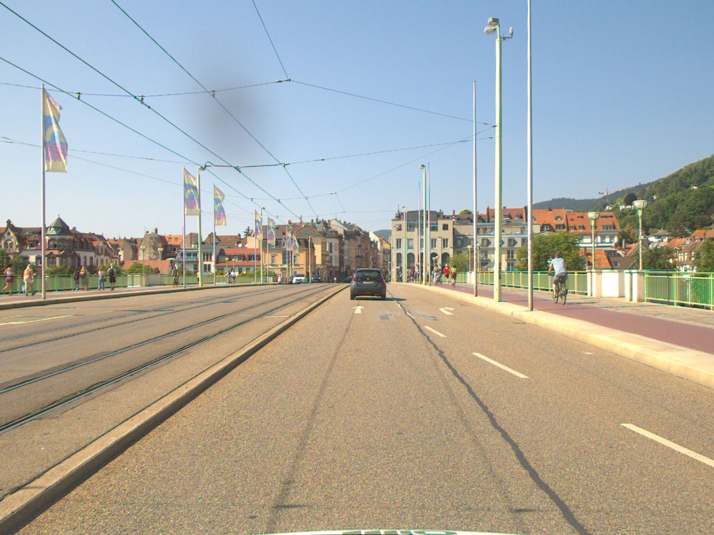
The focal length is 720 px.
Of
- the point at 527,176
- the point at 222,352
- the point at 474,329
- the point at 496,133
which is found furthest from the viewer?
the point at 496,133

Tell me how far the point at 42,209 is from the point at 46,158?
237cm

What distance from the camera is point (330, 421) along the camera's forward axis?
284 inches

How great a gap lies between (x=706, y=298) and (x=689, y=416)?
593 inches

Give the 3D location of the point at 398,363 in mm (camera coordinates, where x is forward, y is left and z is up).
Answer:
(11546, -668, -1464)

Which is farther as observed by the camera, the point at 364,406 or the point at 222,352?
the point at 222,352

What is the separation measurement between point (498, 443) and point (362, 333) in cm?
1034

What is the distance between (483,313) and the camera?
81.9ft

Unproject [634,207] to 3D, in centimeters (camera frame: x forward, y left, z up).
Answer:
(2588, -999, 206)

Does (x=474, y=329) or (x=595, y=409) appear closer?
(x=595, y=409)

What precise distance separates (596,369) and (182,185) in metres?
54.5

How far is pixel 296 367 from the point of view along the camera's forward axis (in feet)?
36.4

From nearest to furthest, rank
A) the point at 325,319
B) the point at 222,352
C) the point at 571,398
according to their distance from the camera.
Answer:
the point at 571,398 < the point at 222,352 < the point at 325,319

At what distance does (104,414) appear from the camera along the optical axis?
707 cm

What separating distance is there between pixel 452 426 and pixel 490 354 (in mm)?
6061

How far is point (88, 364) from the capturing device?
11.0m

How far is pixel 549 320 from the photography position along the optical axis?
18.3 m

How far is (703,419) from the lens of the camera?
7436 mm

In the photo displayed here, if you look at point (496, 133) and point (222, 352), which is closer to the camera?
point (222, 352)

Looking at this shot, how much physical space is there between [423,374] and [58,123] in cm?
3041

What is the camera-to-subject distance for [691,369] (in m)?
10.1

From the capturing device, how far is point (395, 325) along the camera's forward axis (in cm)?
1921

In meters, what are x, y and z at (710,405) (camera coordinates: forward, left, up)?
(8.18, -4.02, -1.49)
